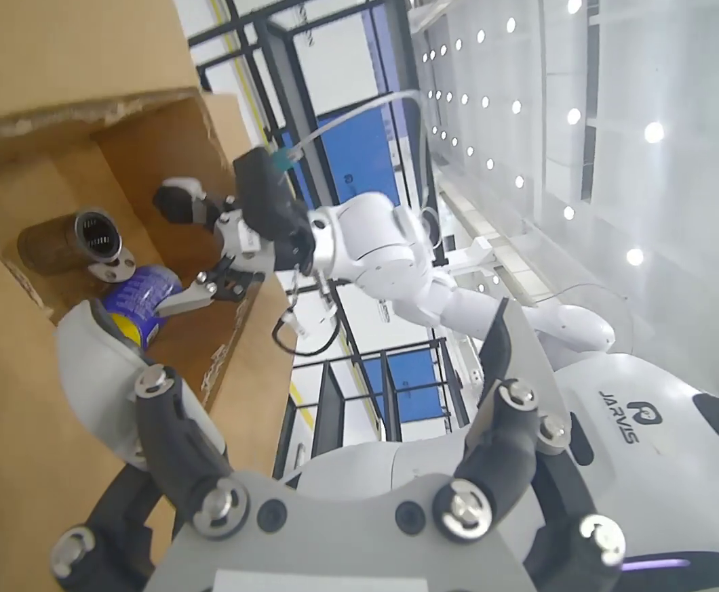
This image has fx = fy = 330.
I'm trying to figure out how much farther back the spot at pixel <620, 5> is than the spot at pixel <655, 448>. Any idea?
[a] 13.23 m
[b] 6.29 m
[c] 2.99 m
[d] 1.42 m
c
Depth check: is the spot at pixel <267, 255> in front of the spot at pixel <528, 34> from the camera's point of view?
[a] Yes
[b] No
a
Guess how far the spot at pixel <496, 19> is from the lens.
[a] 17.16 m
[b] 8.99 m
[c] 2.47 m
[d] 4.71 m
d
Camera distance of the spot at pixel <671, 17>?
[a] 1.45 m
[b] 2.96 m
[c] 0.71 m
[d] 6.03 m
b
